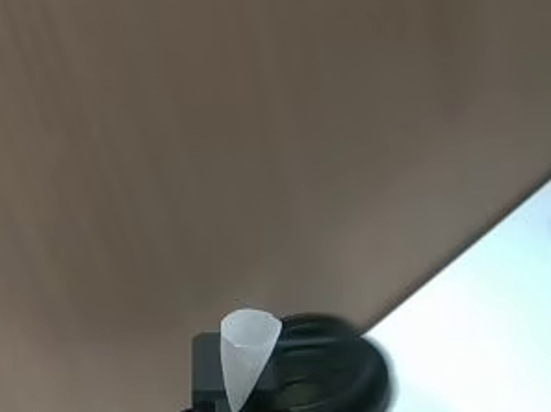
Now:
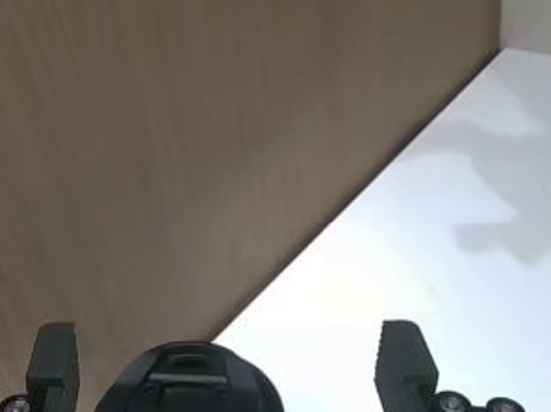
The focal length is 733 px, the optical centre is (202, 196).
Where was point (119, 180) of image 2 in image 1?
[256, 189]
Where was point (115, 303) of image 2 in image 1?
[250, 299]
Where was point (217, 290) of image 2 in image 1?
[344, 305]
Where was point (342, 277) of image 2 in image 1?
[464, 302]
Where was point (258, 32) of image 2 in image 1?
[381, 72]
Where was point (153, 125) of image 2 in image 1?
[285, 144]
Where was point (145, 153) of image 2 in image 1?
[279, 168]
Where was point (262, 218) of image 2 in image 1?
[387, 242]
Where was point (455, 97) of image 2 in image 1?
out of view
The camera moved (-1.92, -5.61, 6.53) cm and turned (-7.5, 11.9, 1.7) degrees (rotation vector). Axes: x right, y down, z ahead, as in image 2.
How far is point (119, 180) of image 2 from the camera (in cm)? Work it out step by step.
Same point in image 1: (256, 189)
Lens distortion: small
Without the rotation = (256, 189) rotated by (7.5, -11.9, -1.7) degrees = (101, 92)
Parallax in y = 92 - 180 = -88 px
Pixels from centre = 92 - 196 = -104 px
Depth = (focal length · move down - pixels from centre · move ahead) / parallax = (733 · (-5.61) - (-104) · 6.53) / (-88) = (-4112.13 - (-679.12)) / (-88) = -3433.01 / (-88) = 39.0 cm
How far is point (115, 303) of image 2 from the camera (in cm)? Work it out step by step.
Same point in image 1: (250, 299)
Lens distortion: small
Without the rotation = (250, 299) rotated by (7.5, -11.9, -1.7) degrees = (99, 203)
Parallax in y = 203 - 303 = -100 px
Pixels from centre = 203 - 196 = 7 px
Depth = (focal length · move down - pixels from centre · move ahead) / parallax = (733 · (-5.61) - 7 · 6.53) / (-100) = (-4112.13 - 45.71) / (-100) = -4157.84 / (-100) = 41.6 cm
